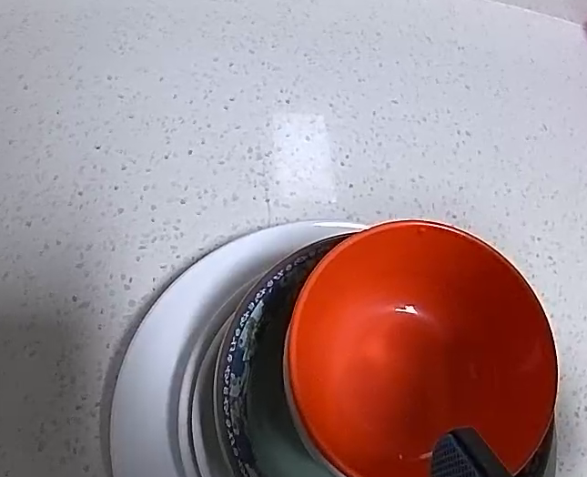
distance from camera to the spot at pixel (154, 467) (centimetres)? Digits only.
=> 21.2
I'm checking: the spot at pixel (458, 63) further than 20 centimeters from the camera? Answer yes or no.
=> Yes
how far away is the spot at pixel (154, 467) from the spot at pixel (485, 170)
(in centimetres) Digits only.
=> 27.0
